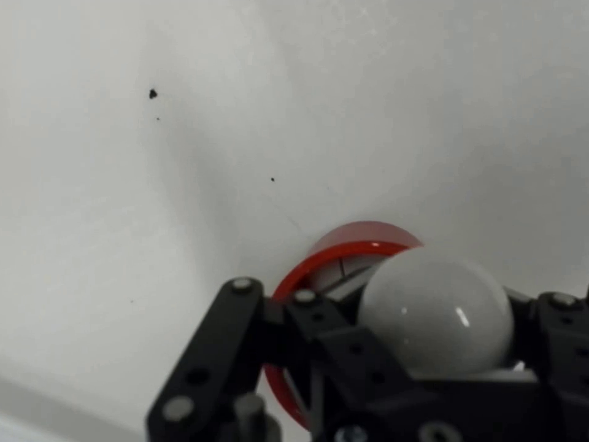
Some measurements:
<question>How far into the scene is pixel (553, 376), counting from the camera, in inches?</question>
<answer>It's 3.4 in away.</answer>
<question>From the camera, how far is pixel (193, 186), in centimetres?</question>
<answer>I'd say 27.8 cm.</answer>
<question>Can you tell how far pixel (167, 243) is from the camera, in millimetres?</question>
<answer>The camera is 287 mm from pixel (167, 243).</answer>
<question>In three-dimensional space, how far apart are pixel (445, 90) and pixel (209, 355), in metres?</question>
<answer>About 0.201 m apart.</answer>
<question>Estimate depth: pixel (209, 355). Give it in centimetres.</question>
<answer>It's roughly 10.1 cm from the lens.</answer>
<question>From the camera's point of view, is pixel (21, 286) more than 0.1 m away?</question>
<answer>Yes.</answer>
